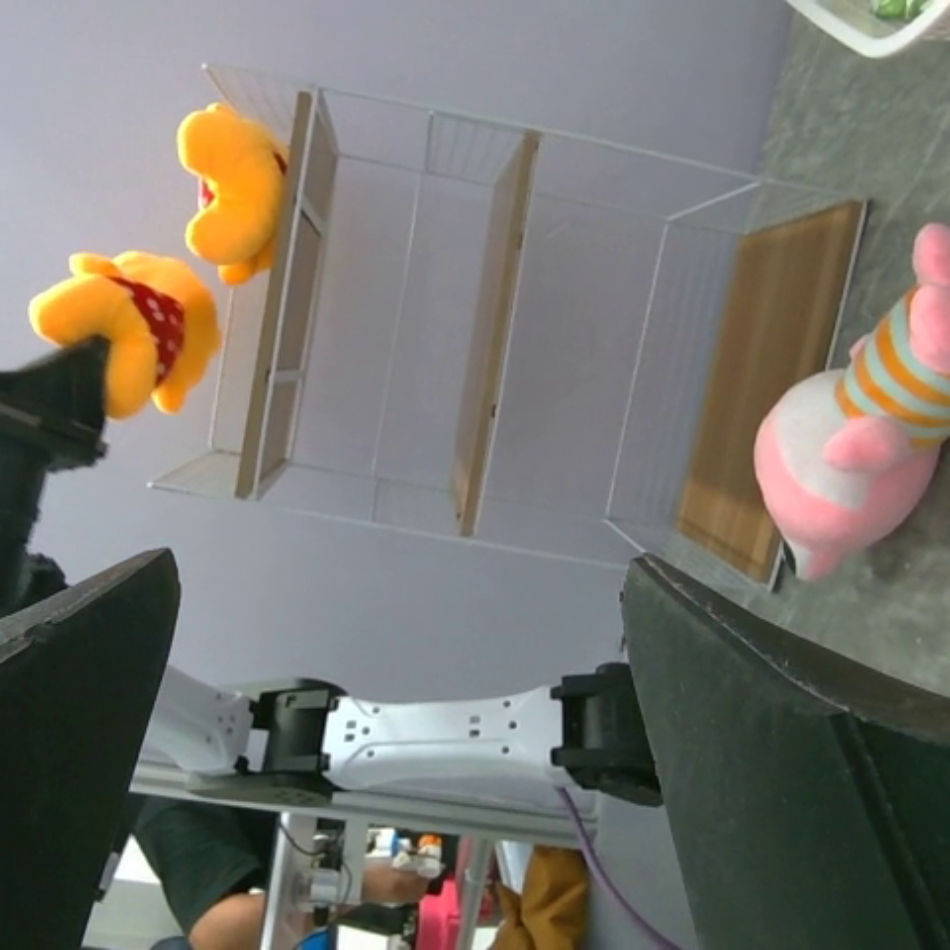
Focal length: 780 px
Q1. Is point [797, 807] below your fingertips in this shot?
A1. yes

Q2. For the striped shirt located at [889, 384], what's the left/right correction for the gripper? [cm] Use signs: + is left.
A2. -24.2

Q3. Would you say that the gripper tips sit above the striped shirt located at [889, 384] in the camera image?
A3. no

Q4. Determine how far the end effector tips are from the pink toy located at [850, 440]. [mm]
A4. 350

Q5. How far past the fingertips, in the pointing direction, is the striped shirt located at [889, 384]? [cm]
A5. 20.6

